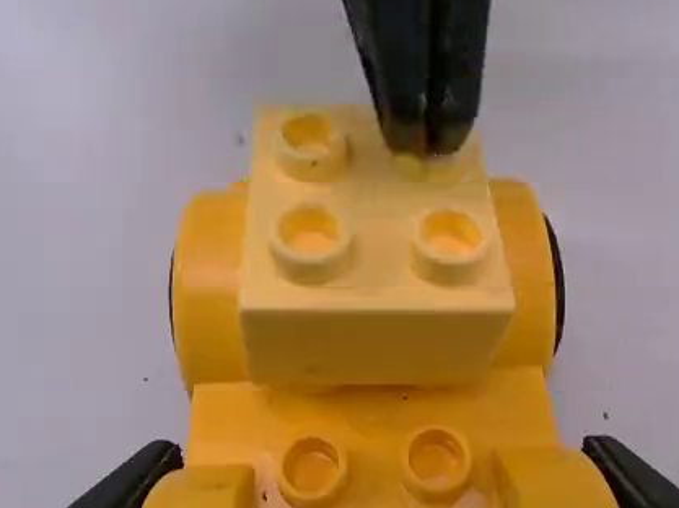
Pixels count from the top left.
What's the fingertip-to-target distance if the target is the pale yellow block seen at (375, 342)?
approx. 2.8 cm
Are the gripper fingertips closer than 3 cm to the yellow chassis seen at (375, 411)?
yes
